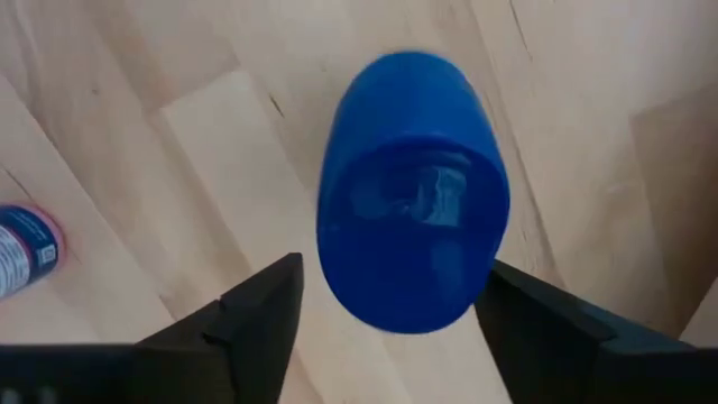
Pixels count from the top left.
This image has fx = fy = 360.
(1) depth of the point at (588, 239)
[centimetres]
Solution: Close to 16.8 cm.
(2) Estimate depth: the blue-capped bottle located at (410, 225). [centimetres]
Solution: 7.1 cm from the camera.
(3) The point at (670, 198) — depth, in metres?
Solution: Its depth is about 0.161 m.
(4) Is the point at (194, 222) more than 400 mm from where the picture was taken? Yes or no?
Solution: No
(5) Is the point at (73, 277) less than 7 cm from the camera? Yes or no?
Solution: No
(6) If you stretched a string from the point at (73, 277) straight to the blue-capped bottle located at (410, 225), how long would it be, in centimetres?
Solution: About 18.7 cm.
